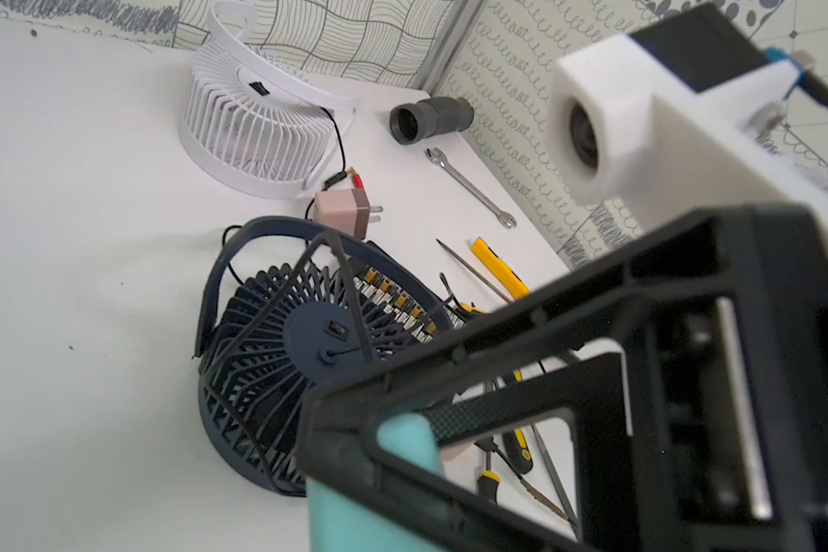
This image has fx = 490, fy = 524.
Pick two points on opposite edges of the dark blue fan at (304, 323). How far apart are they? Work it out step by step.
Real size ≈ 16.0 cm
Edge pixels: (207, 434), (373, 246)
Size in pixels = sqrt((373 - 207)^2 + (434 - 246)^2) = 251 px
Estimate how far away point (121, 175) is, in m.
0.38
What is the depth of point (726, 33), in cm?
13.8
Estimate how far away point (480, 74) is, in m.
0.75
